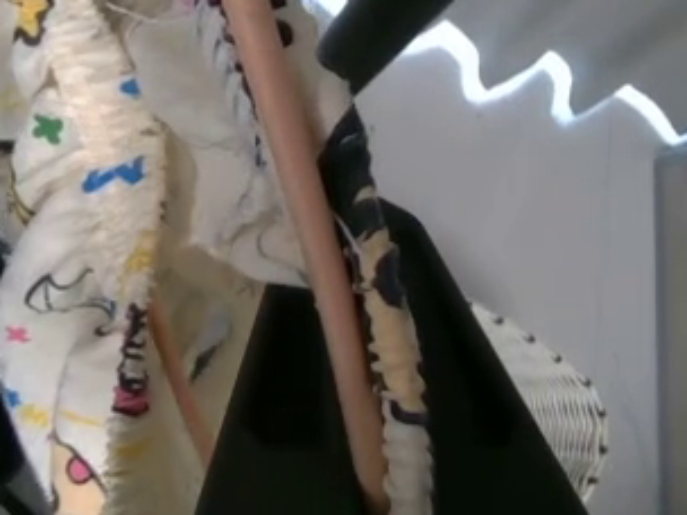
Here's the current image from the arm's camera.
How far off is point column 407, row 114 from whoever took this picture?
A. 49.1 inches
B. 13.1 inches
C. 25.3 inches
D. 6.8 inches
A
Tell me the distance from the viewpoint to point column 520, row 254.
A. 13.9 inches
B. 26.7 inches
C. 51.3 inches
C
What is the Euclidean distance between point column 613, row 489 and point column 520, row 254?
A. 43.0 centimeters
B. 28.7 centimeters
A
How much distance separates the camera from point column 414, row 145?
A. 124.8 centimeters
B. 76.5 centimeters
A
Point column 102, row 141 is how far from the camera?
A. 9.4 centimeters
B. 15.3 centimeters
B
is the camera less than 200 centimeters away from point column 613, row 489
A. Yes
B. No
A
